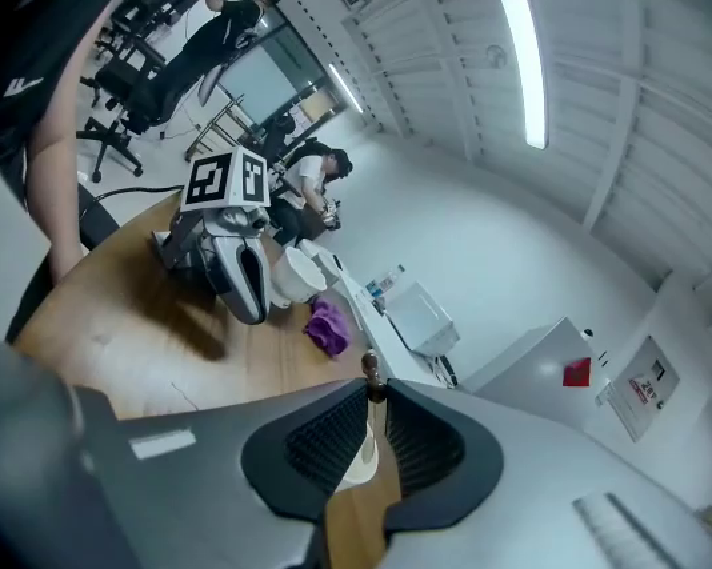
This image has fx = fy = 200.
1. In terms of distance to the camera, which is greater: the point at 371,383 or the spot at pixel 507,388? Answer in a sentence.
The spot at pixel 507,388 is the farther one.
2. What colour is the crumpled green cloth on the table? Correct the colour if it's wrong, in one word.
Purple
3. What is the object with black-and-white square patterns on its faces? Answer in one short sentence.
It is a white cube with fiducial markers, mounted on a gripper device.
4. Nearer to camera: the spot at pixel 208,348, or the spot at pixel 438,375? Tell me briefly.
The spot at pixel 208,348, by the look of it.
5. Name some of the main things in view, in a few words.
Gripper, table, cloth, people, office chair, wall calendar
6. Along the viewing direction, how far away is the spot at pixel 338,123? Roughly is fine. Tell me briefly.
Approximately 371 cm.
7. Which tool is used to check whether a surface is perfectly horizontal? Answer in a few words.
A spirit level
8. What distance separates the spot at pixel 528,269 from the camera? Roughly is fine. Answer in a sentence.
It's about 138 cm away.
